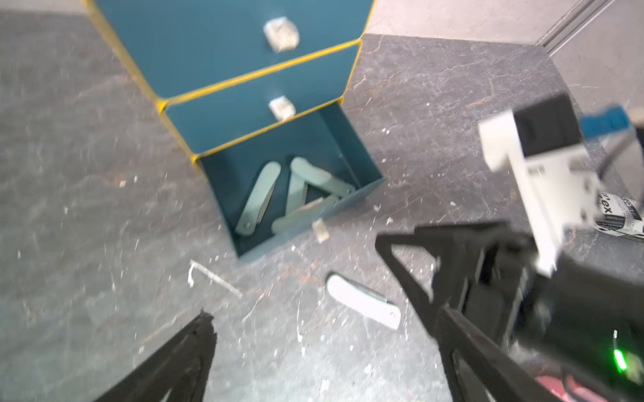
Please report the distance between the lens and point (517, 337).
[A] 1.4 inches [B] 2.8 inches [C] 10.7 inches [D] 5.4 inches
D

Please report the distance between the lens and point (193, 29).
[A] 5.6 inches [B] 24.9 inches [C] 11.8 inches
A

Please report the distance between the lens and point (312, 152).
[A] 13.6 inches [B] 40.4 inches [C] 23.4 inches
A

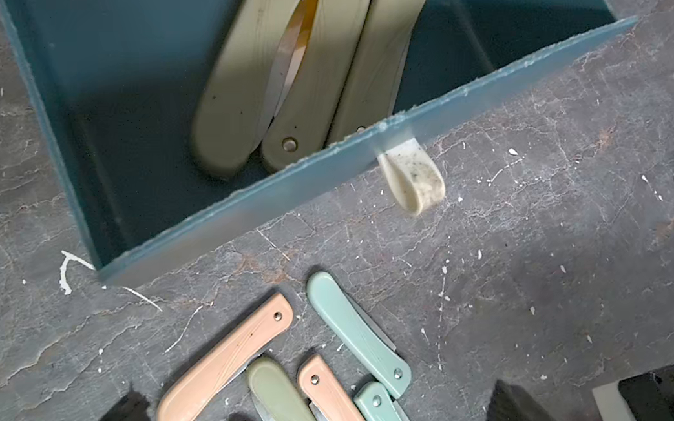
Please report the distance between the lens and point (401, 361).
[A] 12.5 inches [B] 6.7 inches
A

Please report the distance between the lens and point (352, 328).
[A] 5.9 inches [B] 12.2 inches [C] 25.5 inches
B

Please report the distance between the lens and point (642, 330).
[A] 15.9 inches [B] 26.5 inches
A

